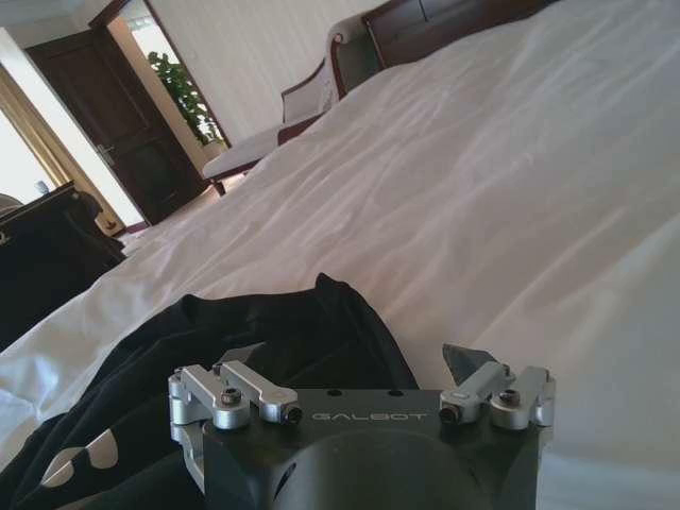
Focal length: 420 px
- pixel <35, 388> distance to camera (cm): 45.5
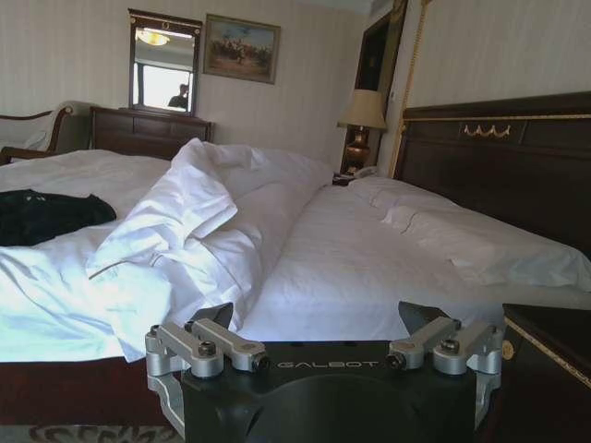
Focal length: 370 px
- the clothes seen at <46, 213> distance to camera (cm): 86.1
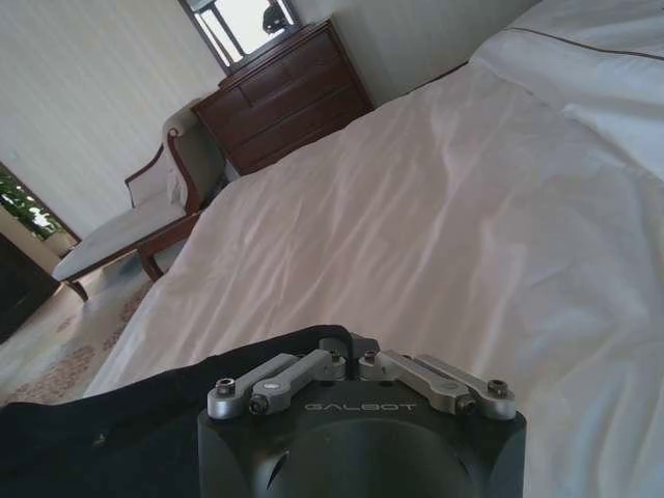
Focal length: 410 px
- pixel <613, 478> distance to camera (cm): 31.9
